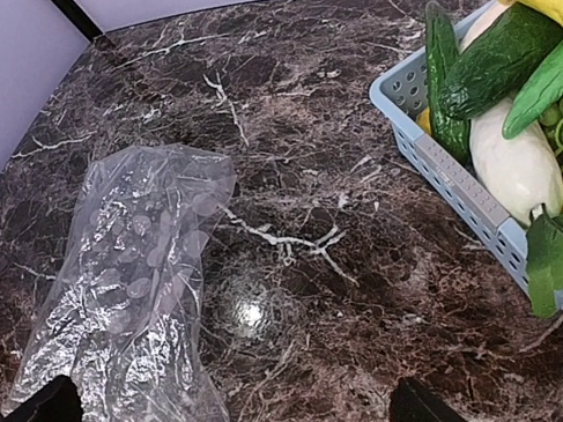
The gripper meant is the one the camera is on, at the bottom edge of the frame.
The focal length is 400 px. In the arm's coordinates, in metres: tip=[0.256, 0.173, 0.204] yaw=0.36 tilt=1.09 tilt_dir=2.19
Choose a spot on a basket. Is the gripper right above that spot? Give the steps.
Basket: at (398, 93)
Spot straight below the gripper: (362, 416)
Error right in the picture ≈ 0.076 m
Error up in the picture ≈ 0.220 m
Picture right, in the arm's axes = (cos(yaw), sin(yaw)) = (cos(0.36), sin(0.36)) = (0.936, 0.352)
Picture up, in the arm's axes = (-sin(yaw), cos(yaw)) = (-0.352, 0.936)
Move = error right × picture right + error up × picture up = 0.076 × (0.936, 0.352) + 0.220 × (-0.352, 0.936) = (-0.006, 0.233) m
Goal = tip + move = (0.256, 0.173) + (-0.006, 0.233) = (0.250, 0.406) m
Distance to move = √((-0.006)² + 0.233²) = 0.233 m
Lined up (within 0.02 m)? 0.233 ≥ 0.02, so no
